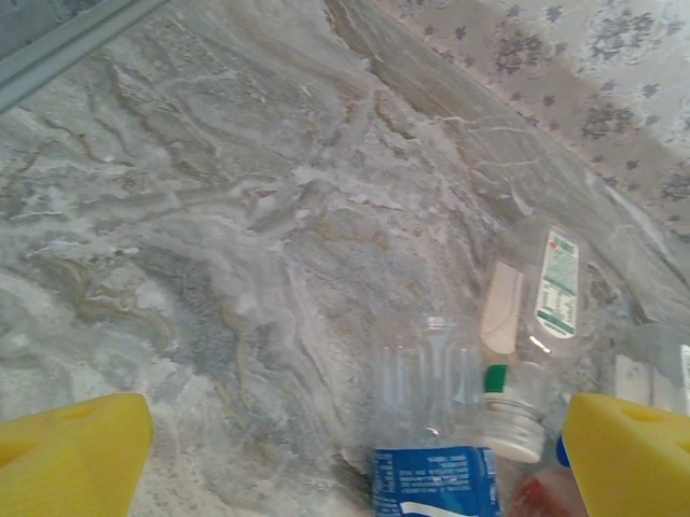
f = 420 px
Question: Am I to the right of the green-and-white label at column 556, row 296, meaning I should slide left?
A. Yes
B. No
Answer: B

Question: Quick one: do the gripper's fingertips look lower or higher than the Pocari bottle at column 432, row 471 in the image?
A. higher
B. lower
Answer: A

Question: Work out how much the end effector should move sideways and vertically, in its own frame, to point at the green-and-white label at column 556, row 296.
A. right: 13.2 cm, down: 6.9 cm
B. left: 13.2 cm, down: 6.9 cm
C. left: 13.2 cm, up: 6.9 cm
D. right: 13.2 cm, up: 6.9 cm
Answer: A

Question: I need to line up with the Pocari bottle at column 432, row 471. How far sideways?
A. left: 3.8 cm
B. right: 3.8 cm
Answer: B

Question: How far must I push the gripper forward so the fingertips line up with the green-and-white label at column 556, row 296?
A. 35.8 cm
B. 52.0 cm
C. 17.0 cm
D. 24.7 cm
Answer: C

